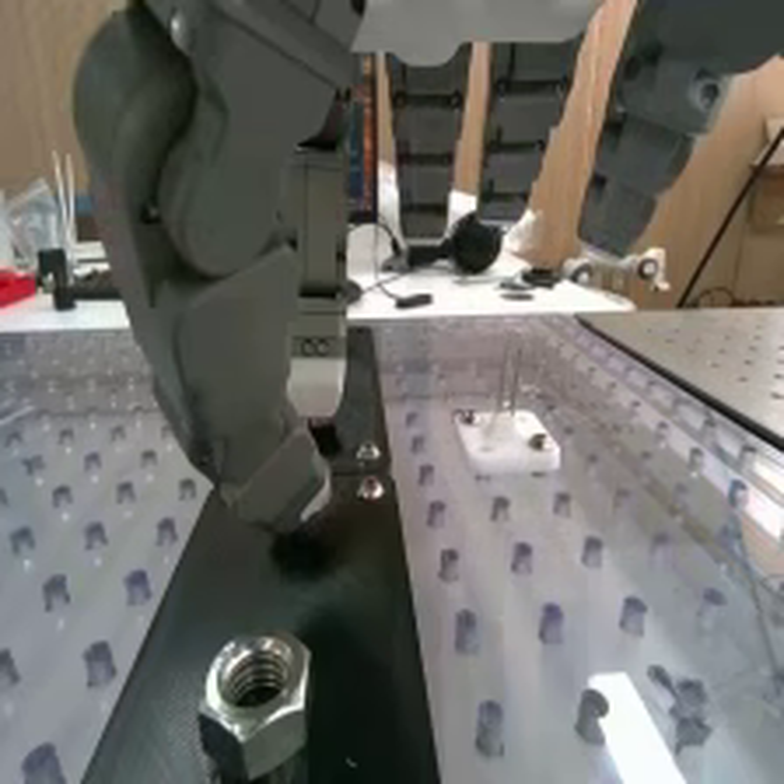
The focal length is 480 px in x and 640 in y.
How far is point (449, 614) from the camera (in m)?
0.136
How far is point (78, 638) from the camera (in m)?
0.130
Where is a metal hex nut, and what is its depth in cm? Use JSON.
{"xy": [232, 726], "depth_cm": 7.8}
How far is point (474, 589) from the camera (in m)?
0.144
